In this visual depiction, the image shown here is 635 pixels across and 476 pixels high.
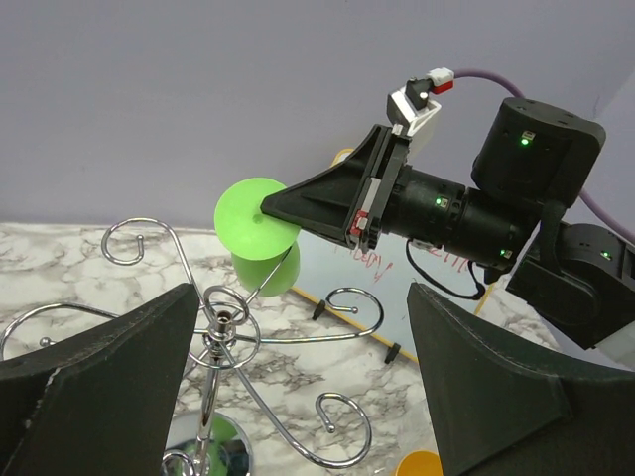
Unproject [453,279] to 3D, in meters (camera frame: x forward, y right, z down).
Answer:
(0.670, 0.230, 0.063)

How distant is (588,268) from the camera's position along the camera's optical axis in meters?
0.254

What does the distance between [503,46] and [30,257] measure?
2.902 feet

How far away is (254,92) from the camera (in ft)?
2.059

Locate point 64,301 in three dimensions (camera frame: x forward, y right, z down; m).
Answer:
(0.602, -0.400, 0.092)

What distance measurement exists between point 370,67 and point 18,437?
26.61 inches

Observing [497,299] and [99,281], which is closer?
[99,281]

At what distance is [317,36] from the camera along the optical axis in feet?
1.921

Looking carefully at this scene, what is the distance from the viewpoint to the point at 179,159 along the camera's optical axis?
0.684 metres

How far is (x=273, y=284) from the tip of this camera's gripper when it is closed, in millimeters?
233

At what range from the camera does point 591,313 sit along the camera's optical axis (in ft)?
0.833

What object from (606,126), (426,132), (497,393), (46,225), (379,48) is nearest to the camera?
(497,393)

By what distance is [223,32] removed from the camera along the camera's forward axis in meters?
0.553

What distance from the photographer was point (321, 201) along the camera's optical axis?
32.6cm

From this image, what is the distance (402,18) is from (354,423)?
628mm

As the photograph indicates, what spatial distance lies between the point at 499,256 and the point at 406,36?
467 mm

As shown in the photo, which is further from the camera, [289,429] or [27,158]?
[27,158]

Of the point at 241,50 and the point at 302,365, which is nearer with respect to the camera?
the point at 241,50

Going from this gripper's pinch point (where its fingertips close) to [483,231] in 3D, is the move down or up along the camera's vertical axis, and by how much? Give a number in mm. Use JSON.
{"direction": "up", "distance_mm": 27}

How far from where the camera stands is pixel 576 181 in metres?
0.255

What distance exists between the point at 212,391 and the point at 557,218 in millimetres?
275

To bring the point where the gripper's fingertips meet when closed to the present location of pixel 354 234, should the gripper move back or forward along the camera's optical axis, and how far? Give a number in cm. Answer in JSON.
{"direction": "forward", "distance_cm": 14.8}

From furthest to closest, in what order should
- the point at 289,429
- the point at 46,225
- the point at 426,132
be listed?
1. the point at 46,225
2. the point at 289,429
3. the point at 426,132

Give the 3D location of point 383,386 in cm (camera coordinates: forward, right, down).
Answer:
(65.3, 10.5, 24.1)

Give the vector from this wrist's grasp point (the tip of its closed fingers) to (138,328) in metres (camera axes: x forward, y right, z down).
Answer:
(-0.049, -0.041, 0.003)

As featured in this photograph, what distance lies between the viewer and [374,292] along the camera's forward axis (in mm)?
696

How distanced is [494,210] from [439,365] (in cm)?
21.2
